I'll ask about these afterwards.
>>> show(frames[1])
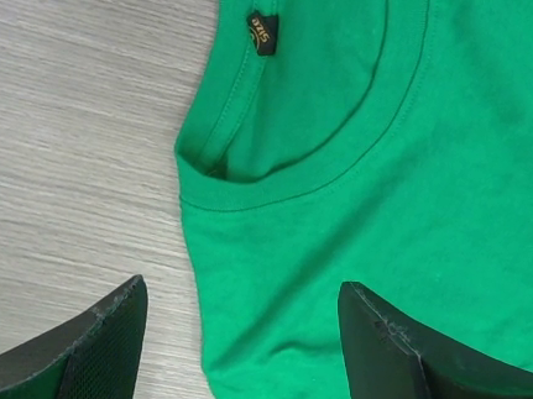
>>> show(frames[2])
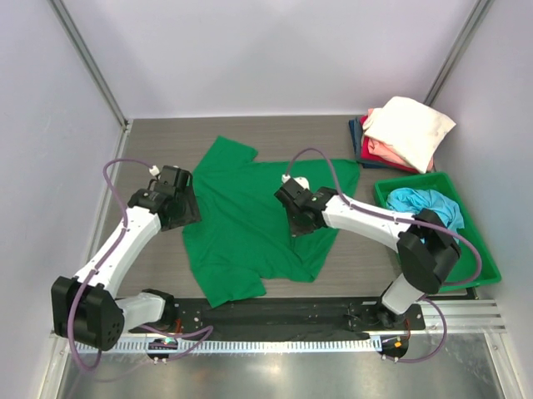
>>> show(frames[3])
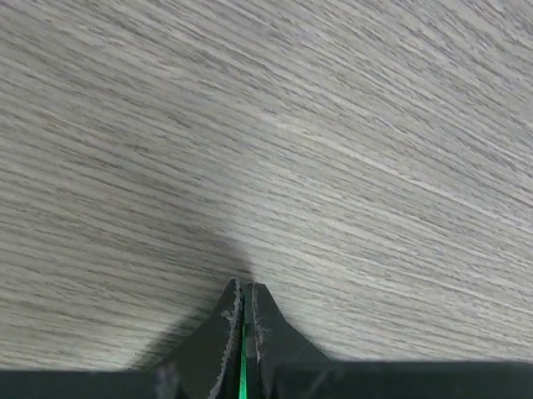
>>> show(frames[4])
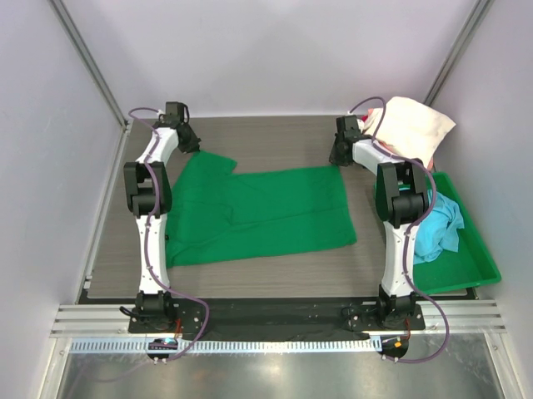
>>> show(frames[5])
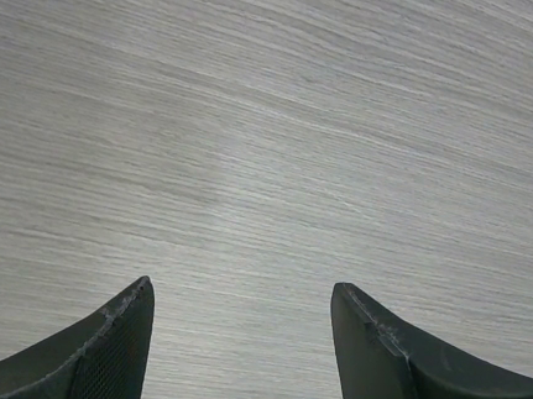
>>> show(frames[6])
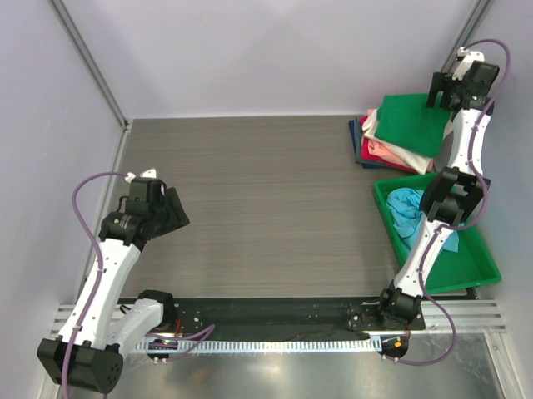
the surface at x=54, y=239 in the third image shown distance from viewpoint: 5 inches
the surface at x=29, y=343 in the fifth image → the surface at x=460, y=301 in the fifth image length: 12 inches
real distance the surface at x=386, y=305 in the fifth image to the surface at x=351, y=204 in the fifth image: 3 inches
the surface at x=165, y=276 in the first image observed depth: 10 inches
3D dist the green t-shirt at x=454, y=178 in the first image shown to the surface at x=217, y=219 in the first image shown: 5 inches
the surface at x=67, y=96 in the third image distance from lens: 5 inches
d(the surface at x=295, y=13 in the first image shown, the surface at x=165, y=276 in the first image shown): 6 inches
